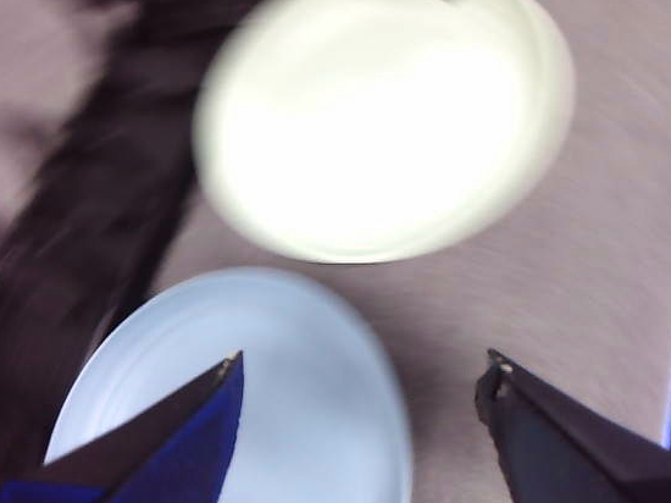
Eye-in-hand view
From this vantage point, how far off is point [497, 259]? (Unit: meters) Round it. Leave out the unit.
0.28
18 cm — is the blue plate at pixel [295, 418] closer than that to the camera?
No.
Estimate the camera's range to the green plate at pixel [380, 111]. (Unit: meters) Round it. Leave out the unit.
0.33
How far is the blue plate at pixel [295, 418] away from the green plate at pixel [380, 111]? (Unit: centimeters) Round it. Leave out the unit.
18
